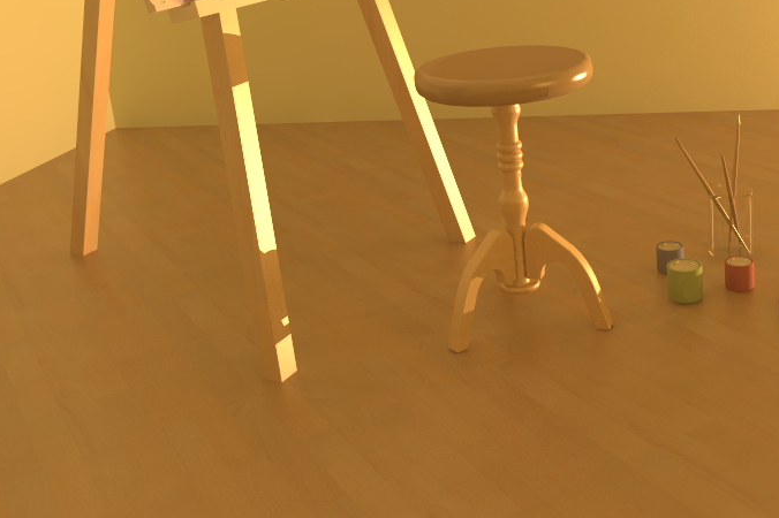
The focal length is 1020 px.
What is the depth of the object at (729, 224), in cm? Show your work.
Opposite edges: (750, 188), (750, 256)
True span ≈ 15.7 cm
Apparent span = 256 - 188 = 68 px
Depth = focal length × true span / apparent span = 1020 × 15.7 / 68 = 235.5 cm
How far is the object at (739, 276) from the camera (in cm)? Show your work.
Opposite edges: (740, 255), (740, 292)
True span ≈ 7.8 cm
Apparent span = 292 - 255 = 37 px
Depth = focal length × true span / apparent span = 1020 × 7.8 / 37 = 215.0 cm
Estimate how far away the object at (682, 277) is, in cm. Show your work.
Opposite edges: (685, 257), (684, 303)
True span ≈ 9.7 cm
Apparent span = √((685 - 684)² + (303 - 257)²) = 46 px
Depth = focal length × true span / apparent span = 1020 × 9.7 / 46 = 215.1 cm
